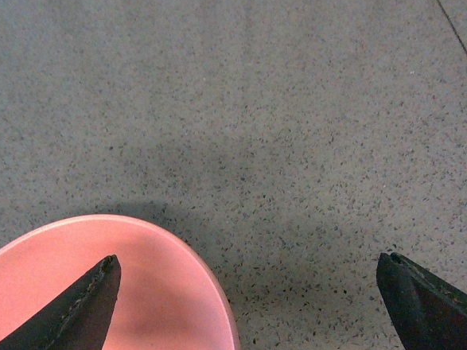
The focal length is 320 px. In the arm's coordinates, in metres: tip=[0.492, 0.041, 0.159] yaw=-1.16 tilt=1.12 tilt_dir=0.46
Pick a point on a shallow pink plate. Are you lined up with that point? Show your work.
Shallow pink plate: pixel (173, 328)
Where the gripper would land if it went straight down: (240, 322)
Error right in the image ≈ -0.037 m
Error up in the image ≈ -0.004 m
Image right, in the arm's axes = (cos(yaw), sin(yaw)) = (cos(-1.16), sin(-1.16)) = (0.399, -0.917)
Image up, in the arm's axes = (-sin(yaw), cos(yaw)) = (0.917, 0.399)
Move = error right · image right + error up · image up = -0.037 · (0.399, -0.917) + (-0.004) · (0.917, 0.399) = (-0.018, 0.032) m
Goal = tip + move = (0.492, 0.041) + (-0.018, 0.032) = (0.474, 0.073) m
Length of the move = √((-0.018)² + 0.032²) = 0.037 m
Lined up (within 0.02 m)? 0.037 ≥ 0.02, so no
